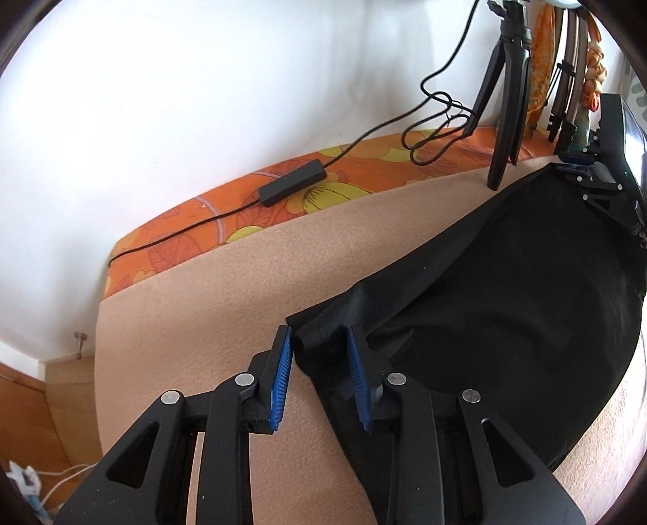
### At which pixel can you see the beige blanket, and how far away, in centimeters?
column 210, row 306, 18.8cm

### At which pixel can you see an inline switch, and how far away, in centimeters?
column 291, row 187, 22.5cm

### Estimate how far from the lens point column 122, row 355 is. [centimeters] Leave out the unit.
17.9

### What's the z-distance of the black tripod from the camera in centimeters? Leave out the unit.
14.2

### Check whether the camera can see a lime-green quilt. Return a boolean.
false

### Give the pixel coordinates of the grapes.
not found

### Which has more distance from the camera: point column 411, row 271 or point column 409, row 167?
point column 409, row 167

